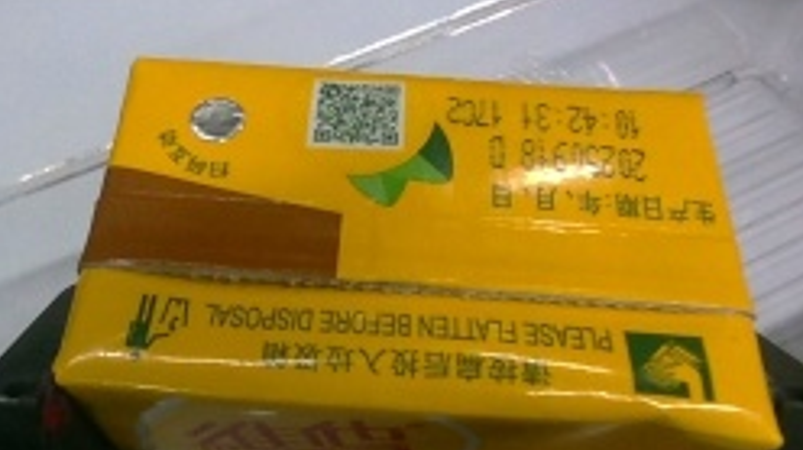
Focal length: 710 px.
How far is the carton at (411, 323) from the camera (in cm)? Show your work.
True span ≈ 6.5 cm
Endpoints: (73, 301), (758, 347)
Span in pixels = √((758 - 73)² + (347 - 301)²) = 687 px
Distance from the camera = focal length × true span / span in pixels = 710 × 6.5 / 687 = 6.7 cm
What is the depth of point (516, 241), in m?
0.070
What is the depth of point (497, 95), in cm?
7.9
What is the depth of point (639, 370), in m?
0.064
